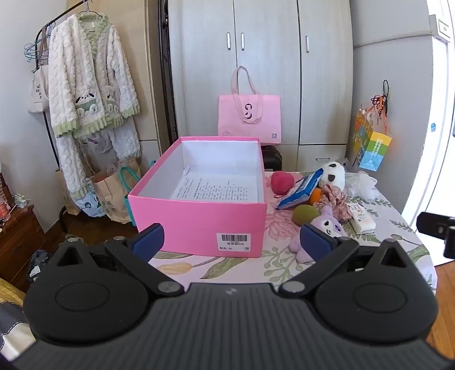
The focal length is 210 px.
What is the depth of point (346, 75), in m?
0.999
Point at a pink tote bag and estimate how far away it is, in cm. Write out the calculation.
Location: (250, 116)
Opposite edges: (218, 104), (279, 104)
Size in the image = 279 - 218 = 61 px
Physical size ~ 30.6 cm
Depth = focal length * physical size / size in the image = 210 * 30.6 / 61 = 105.3 cm
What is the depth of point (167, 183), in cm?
45.0
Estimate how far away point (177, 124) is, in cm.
114.6
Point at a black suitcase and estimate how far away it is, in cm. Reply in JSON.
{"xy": [270, 154], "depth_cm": 103.1}
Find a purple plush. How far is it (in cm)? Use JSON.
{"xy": [326, 222], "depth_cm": 32.8}
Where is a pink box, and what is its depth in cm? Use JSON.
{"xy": [204, 188], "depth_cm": 51.3}
